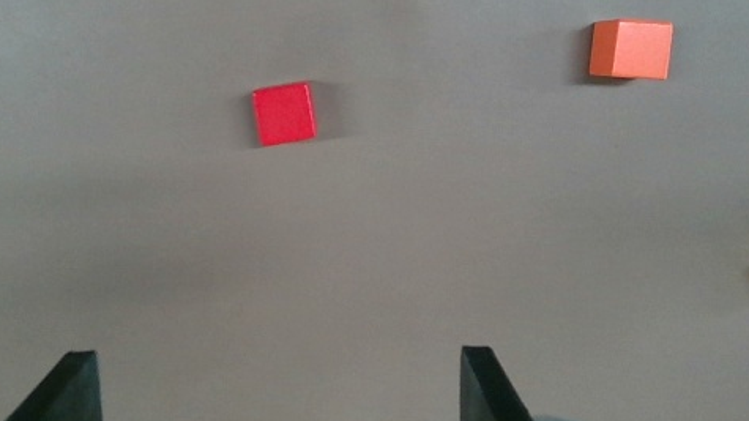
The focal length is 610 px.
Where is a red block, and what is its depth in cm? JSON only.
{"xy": [283, 108], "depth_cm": 53.3}
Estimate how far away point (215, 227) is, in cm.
58.7
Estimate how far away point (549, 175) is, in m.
0.581
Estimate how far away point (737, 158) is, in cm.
57.9
